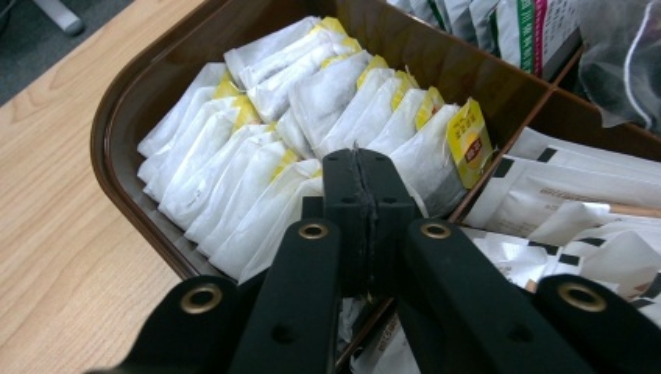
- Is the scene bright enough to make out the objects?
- Yes, the lighting is bright enough to see the objects clearly.
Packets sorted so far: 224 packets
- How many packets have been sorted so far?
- 224 packets
- distance from camera to pixel column 596, row 147? A rough figure will do.
- around 12 cm
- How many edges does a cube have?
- A cube has 12 edges.
- Between the brown compartment tray located at column 108, row 147 and pixel column 590, row 271, which is at greater depth?
- the brown compartment tray located at column 108, row 147
- depth from camera for the yellow label located at column 468, row 144
A rough figure will do.
- around 14 cm
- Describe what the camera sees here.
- A black gripper reaches over a brown tray divided into compartments, which sits on a light wood-patterned surface. One compartment holds rows of white tea bags with yellow tags, and the others hold white paper packets and other small packages. A bit of dark floor shows in the upper left corner.
